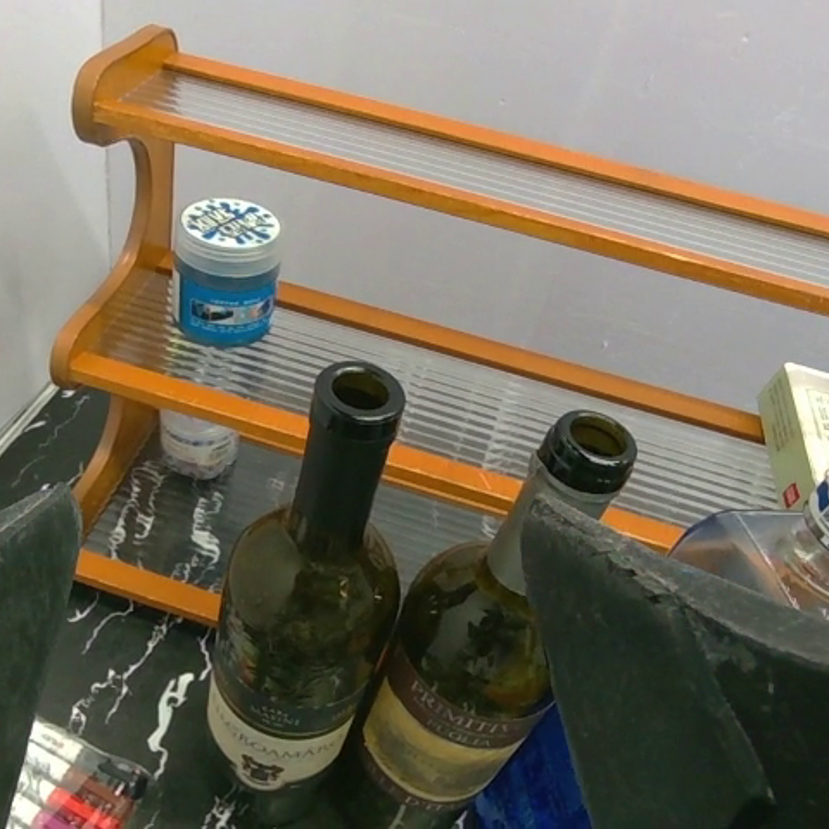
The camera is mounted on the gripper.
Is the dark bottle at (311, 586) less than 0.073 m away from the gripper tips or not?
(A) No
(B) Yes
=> (A)
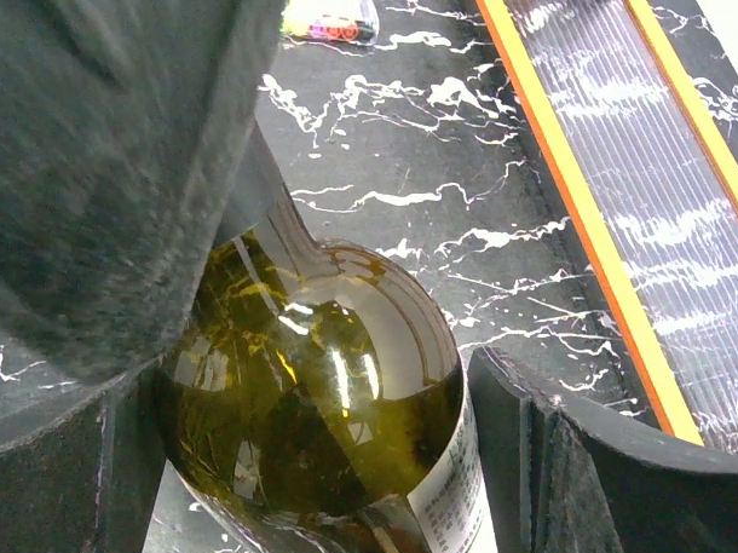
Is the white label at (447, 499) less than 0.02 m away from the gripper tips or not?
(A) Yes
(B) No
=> (B)
